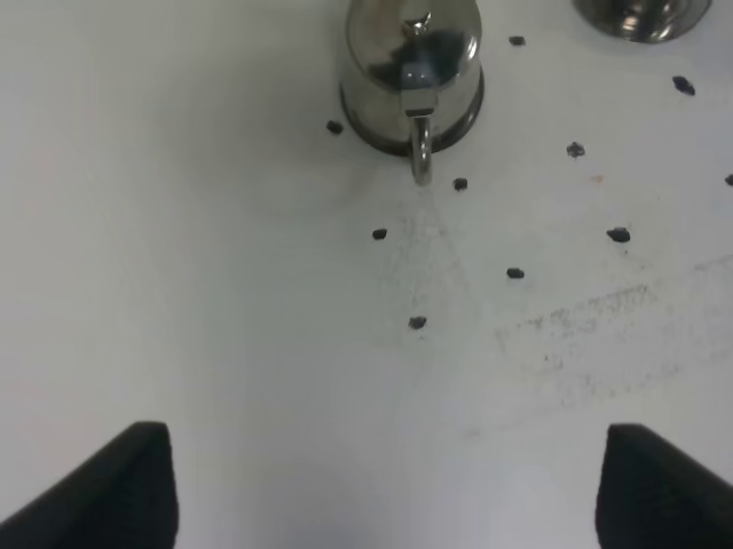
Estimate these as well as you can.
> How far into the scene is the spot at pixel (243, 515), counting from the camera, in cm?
From the lens, the spot at pixel (243, 515) is about 44.7 cm away.
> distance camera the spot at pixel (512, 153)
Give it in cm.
The spot at pixel (512, 153) is at a depth of 46.2 cm.
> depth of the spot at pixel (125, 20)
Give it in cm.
Measured from the camera, the spot at pixel (125, 20) is 49.1 cm away.
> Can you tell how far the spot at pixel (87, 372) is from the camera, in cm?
From the viewpoint of this photo, the spot at pixel (87, 372) is 46.4 cm away.
